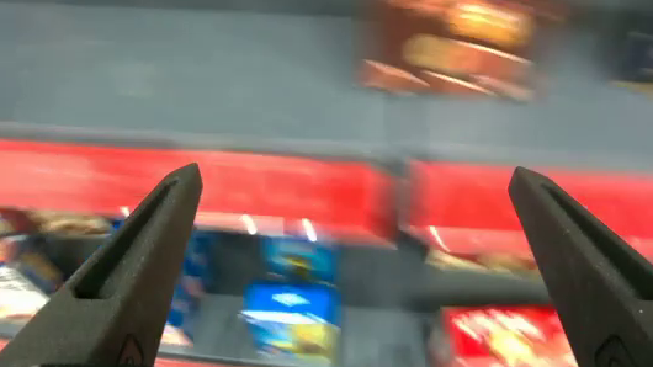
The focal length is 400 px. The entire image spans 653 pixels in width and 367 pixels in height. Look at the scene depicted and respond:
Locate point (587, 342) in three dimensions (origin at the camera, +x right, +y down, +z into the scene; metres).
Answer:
(0.056, 0.034, 0.086)

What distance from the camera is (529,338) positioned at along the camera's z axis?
0.37m

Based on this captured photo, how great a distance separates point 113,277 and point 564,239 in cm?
10.1

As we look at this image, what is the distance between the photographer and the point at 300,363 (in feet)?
1.50

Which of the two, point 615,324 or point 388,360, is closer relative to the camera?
point 615,324

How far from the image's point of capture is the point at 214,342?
480 mm

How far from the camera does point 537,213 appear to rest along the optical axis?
0.11m

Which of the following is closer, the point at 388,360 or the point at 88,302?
the point at 88,302

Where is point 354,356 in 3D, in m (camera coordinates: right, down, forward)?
(0.032, 0.199, 0.460)

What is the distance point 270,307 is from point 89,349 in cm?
35.5

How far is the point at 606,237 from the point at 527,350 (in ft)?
1.09

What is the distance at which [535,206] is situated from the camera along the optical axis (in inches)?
4.28

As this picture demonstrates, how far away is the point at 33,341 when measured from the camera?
0.07m

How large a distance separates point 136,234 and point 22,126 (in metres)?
0.19

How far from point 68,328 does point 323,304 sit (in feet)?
1.15

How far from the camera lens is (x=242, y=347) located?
474 millimetres

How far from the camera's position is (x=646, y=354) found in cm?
6.9

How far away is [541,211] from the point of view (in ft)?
0.35

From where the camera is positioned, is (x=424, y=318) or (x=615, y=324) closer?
(x=615, y=324)

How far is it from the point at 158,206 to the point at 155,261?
0.056ft

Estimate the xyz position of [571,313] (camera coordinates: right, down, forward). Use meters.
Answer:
(0.056, 0.030, 0.091)
